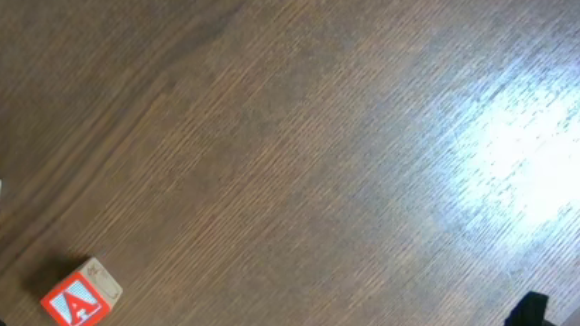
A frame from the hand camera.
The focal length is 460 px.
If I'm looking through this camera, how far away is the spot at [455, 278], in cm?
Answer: 31.0
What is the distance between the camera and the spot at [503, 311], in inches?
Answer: 12.5
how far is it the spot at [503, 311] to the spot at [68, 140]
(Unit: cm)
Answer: 30.3
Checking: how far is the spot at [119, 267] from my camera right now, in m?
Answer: 0.278
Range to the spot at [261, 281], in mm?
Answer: 292
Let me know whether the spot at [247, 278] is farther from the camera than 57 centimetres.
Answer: no
